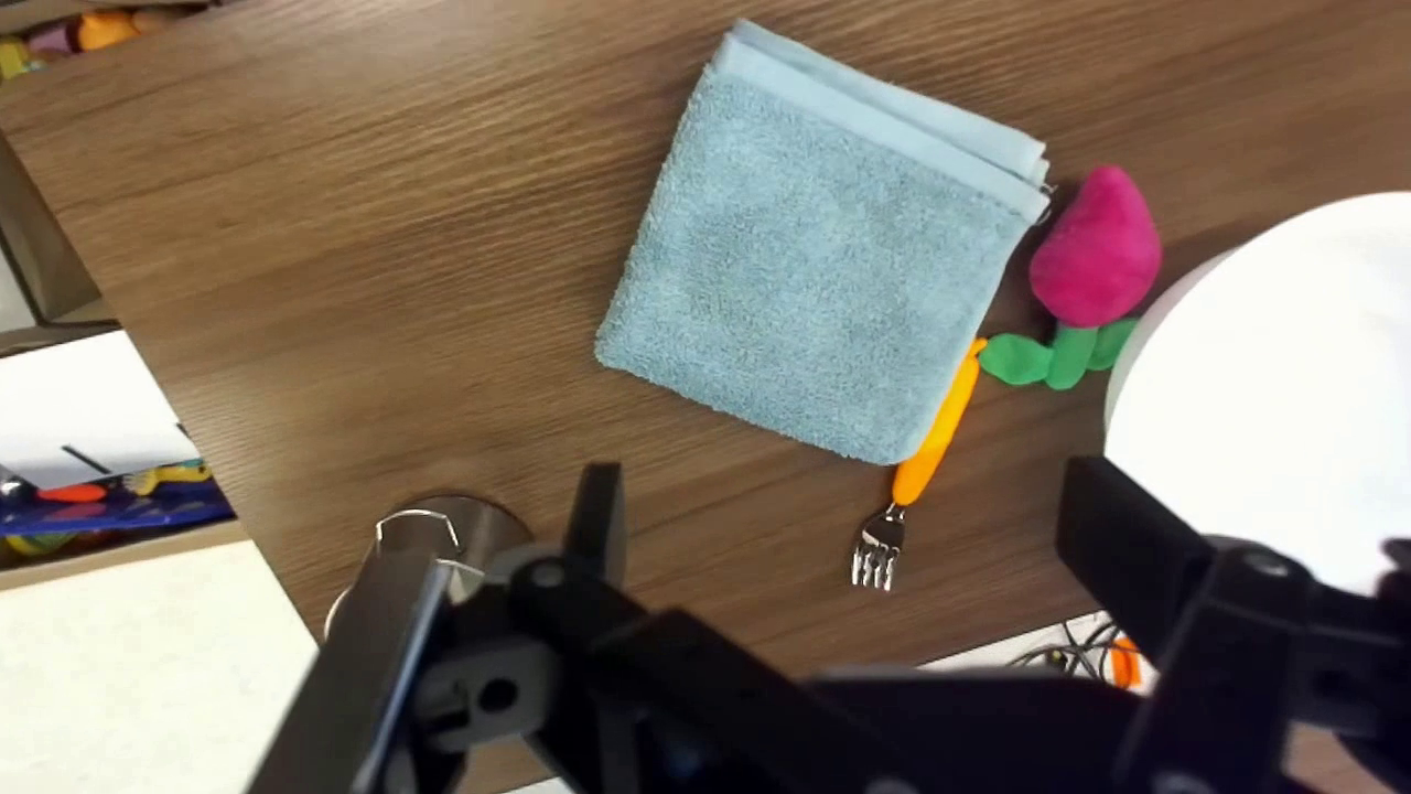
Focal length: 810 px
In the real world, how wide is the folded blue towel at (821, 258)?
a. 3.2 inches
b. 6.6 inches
b. 6.6 inches
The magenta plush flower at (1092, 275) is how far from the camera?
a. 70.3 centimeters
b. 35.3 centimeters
b. 35.3 centimeters
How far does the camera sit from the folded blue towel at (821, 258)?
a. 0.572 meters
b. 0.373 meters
b. 0.373 meters
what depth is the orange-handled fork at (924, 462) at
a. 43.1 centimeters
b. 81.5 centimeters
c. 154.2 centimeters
a. 43.1 centimeters
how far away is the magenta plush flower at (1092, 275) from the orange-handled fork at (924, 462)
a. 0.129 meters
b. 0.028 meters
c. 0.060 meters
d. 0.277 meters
a. 0.129 meters
